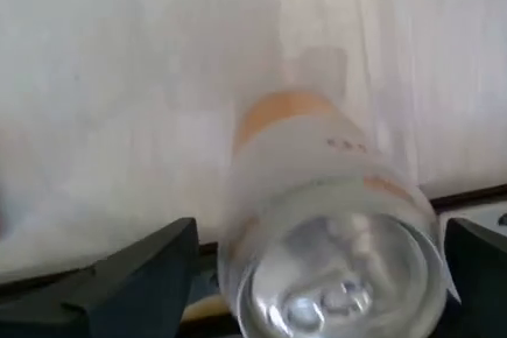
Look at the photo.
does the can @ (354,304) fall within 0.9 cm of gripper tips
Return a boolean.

false

